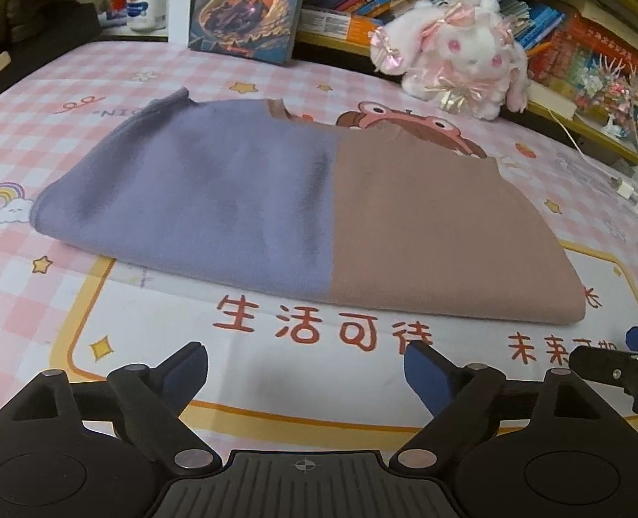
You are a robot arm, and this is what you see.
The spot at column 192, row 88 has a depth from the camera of 41.6 cm.
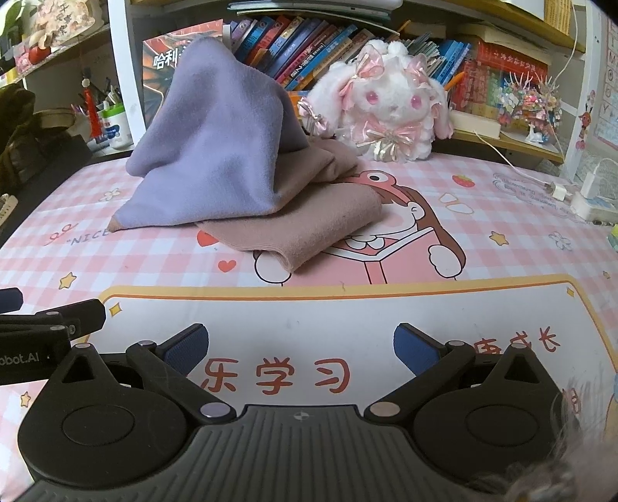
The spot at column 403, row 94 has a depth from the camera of 32.4 cm.
